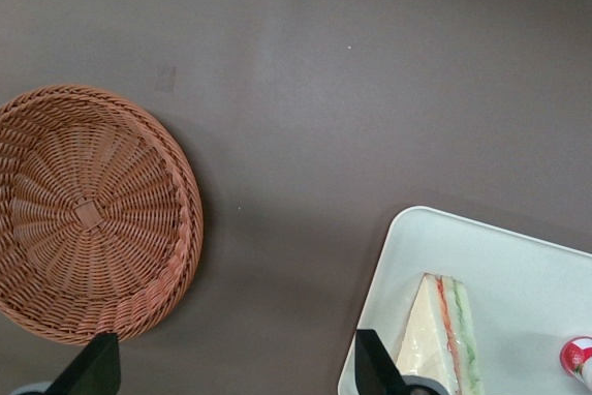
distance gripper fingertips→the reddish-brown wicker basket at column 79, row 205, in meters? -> 0.380
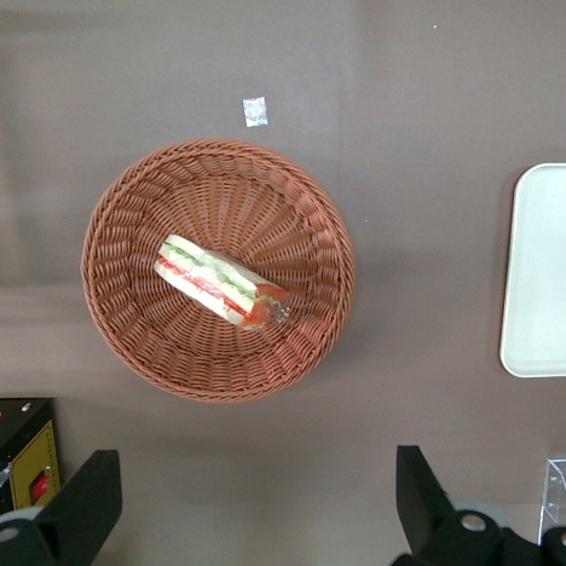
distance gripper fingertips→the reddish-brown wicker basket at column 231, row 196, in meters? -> 0.399
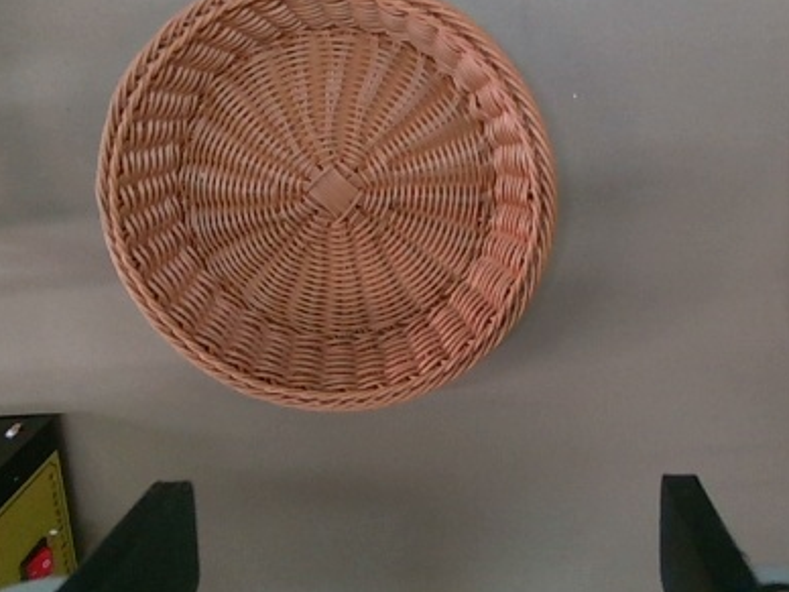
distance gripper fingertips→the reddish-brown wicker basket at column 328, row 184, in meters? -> 0.398
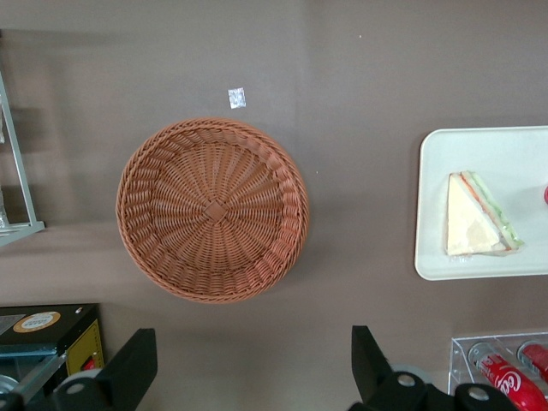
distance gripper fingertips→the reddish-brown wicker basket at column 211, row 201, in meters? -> 0.398
